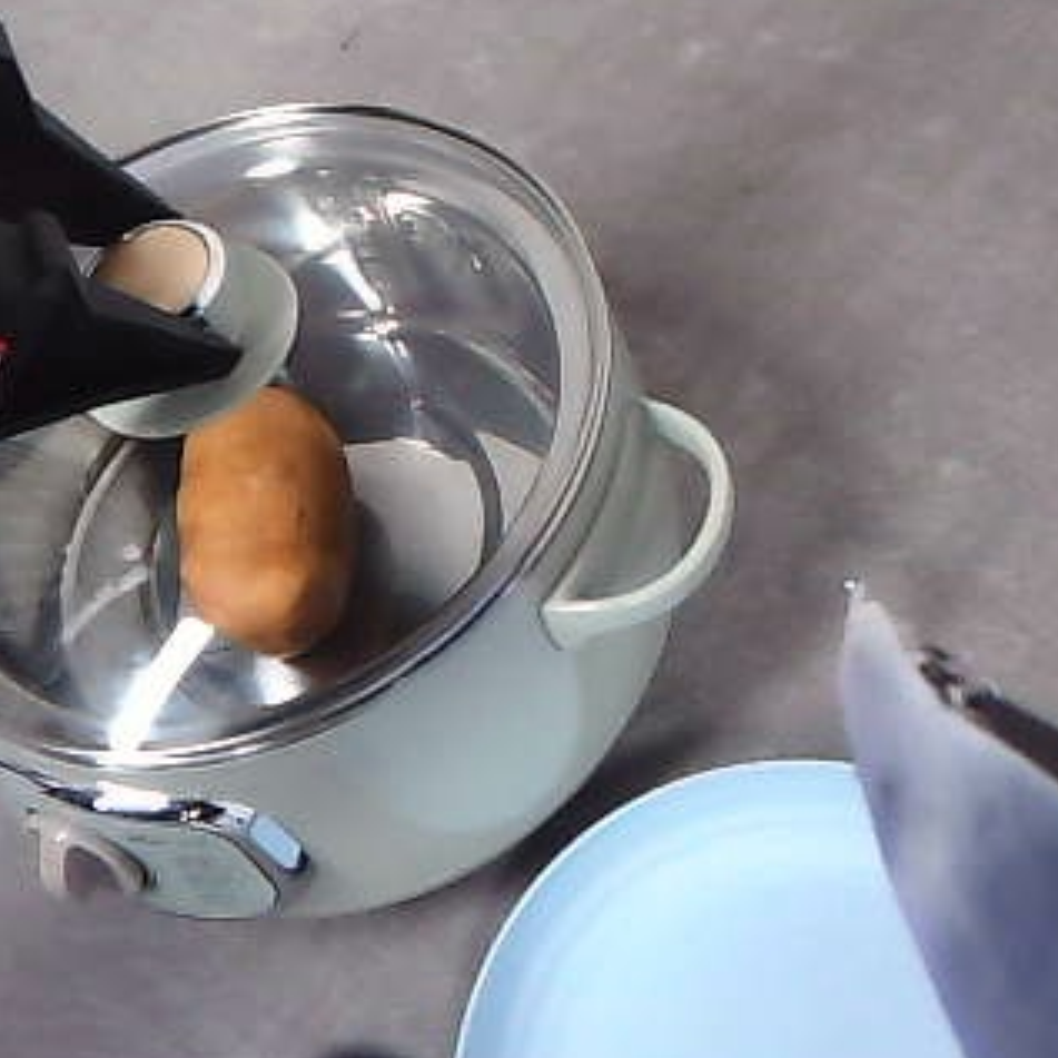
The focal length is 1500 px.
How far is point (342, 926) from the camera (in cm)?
48.7
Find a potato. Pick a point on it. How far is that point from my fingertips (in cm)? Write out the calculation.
Where the fingertips would meet: at (335, 669), depth: about 13.4 cm
Potato: at (261, 492), depth: about 47.0 cm
Ahead = object depth - fingertip depth = 47.0 - 13.4 = 33.6 cm
Right of the fingertips: about -2.3 cm
Down from the fingertips: about 1.0 cm
Distance = sqrt(ahead^2 + right^2 + down^2) = sqrt(33.6^2 + (-2.3)^2 + 1.0^2) = 33.7 cm
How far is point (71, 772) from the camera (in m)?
0.407
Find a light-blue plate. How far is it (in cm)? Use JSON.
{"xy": [699, 1009], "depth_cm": 43.6}
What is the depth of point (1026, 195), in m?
0.573
